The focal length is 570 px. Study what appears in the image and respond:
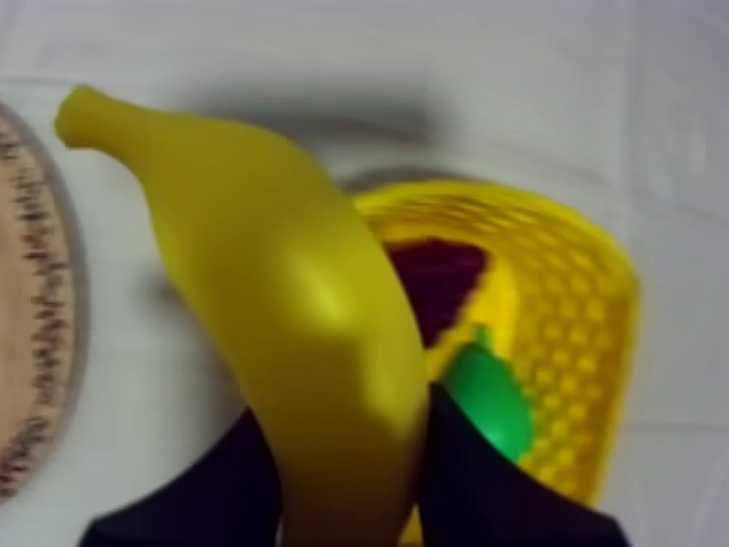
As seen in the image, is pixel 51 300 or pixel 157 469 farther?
pixel 157 469

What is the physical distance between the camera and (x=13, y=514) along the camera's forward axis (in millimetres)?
313

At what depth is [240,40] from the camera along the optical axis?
1.073 feet

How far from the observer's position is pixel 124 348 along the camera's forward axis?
0.324m

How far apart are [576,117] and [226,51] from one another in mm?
240

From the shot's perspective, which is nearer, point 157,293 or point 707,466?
point 157,293

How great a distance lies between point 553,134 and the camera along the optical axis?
36.3 centimetres

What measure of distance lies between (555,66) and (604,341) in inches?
7.71

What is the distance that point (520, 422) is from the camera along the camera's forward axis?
12.30 inches

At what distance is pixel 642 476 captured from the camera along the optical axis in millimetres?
391

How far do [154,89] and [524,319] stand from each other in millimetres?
276

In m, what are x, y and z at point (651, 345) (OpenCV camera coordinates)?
(0.216, 0.054, 0.385)

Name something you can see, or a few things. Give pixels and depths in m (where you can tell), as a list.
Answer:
- yellow basket (595, 298): 0.299 m
- banana (290, 320)

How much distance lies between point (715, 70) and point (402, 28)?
0.273 m

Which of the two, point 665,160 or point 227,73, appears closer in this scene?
point 227,73

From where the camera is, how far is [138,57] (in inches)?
12.49

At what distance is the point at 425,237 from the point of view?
33.0cm

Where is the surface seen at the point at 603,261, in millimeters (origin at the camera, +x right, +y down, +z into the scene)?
(124, -7, 277)
